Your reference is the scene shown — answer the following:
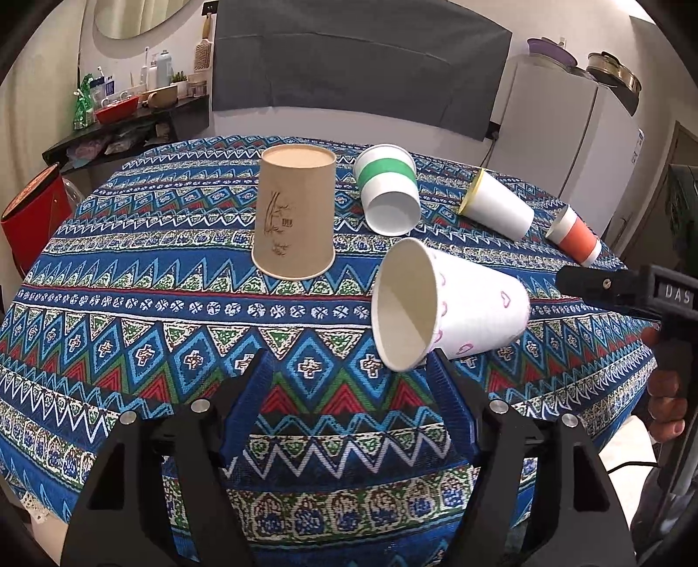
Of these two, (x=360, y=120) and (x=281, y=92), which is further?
(x=360, y=120)

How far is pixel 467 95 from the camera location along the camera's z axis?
839 millimetres

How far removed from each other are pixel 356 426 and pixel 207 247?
0.18m

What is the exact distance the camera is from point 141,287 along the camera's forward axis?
0.541 feet

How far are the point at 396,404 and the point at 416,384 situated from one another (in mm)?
20

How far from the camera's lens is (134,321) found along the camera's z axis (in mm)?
144

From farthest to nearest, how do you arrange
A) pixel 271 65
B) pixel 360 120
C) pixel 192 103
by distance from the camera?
pixel 360 120 → pixel 271 65 → pixel 192 103

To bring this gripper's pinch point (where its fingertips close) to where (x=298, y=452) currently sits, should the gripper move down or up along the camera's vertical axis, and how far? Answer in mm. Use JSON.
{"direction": "down", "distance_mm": 46}

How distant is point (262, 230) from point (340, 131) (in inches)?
36.43

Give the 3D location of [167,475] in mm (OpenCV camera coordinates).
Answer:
(-90, 95, 85)

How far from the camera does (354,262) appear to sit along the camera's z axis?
22.5 cm

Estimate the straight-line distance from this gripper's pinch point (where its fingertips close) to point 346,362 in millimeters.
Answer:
28

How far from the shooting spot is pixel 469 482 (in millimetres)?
103

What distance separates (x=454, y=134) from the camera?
3.206 feet

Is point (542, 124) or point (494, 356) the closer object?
point (494, 356)

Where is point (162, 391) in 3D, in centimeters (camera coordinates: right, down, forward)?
(-10.6, 6.1, 11.7)

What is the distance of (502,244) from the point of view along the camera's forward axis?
29.4cm

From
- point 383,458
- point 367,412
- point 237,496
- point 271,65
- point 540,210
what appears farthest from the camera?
point 271,65

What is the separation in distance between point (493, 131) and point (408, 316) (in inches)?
49.56

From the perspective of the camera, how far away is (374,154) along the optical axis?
0.27 m

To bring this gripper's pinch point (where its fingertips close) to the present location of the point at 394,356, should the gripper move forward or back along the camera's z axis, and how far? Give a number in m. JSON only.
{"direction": "forward", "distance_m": 0.024}

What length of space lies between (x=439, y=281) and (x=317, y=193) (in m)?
0.09

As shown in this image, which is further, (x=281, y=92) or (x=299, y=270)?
(x=281, y=92)

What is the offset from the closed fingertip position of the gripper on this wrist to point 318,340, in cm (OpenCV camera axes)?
(-1.8, 0.0, 3.5)

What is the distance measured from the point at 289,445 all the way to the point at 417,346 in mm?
88

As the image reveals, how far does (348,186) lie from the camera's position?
33.5cm

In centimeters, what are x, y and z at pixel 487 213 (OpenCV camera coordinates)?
(17.1, -8.8, 29.3)
